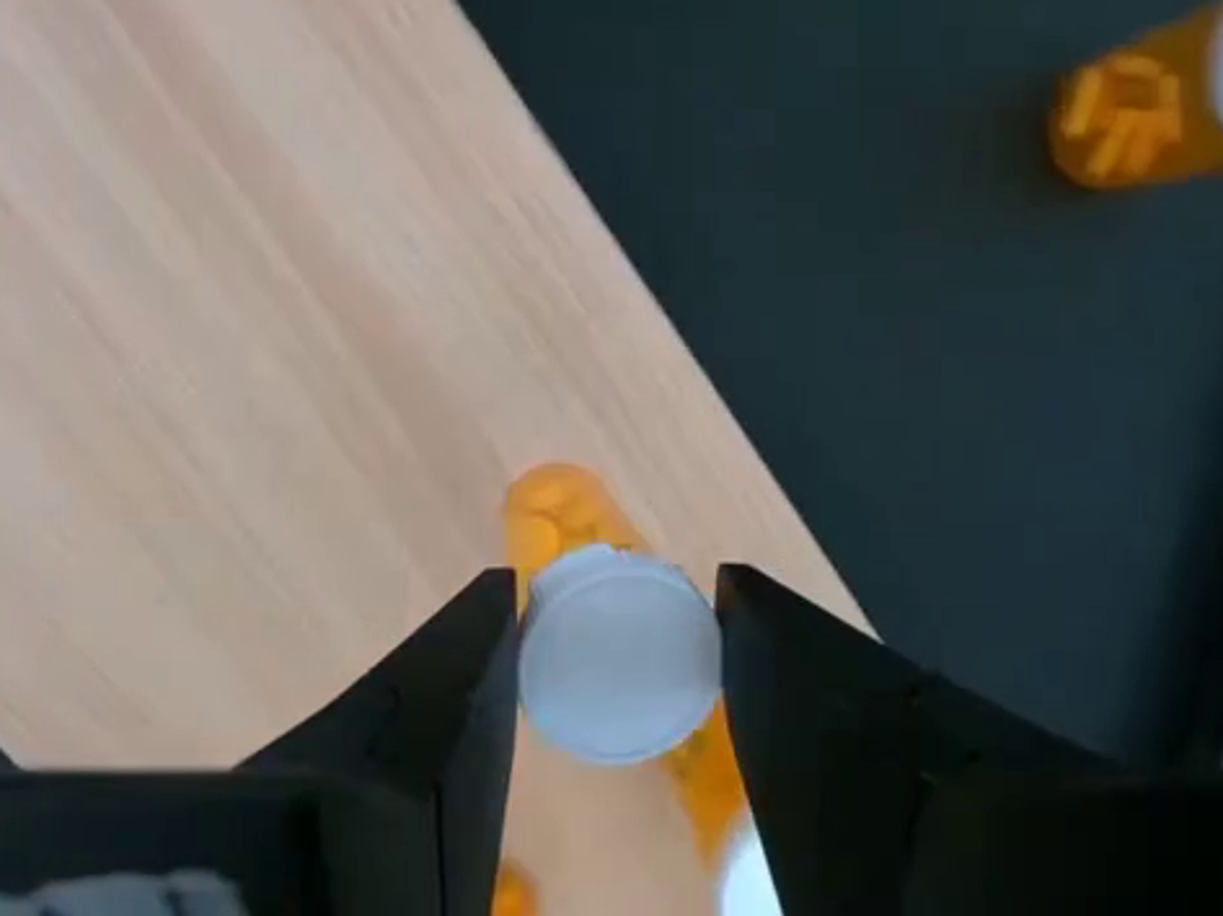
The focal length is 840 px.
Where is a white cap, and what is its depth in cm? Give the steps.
Position in the image: (621, 640)
Edge pixels: (620, 552), (620, 762)
Span in the image = 762 - 552 = 210 px
True span ~ 2.6 cm
Distance = focal length * true span / span in the image = 840 * 2.6 / 210 = 10.4 cm
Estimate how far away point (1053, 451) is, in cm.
26.4
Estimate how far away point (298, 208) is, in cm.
19.2
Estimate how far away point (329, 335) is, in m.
0.197
